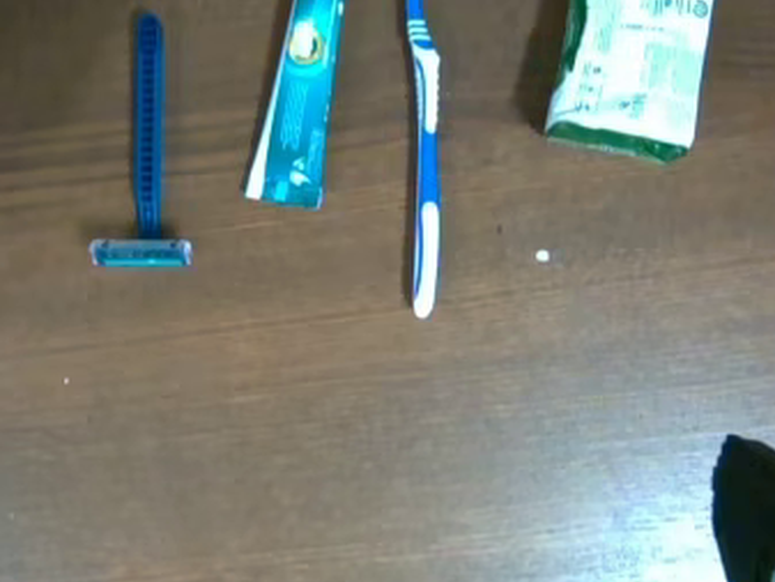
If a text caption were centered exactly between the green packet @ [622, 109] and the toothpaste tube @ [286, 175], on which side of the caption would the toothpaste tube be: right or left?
Left.
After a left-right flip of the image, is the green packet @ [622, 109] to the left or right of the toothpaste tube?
Left.
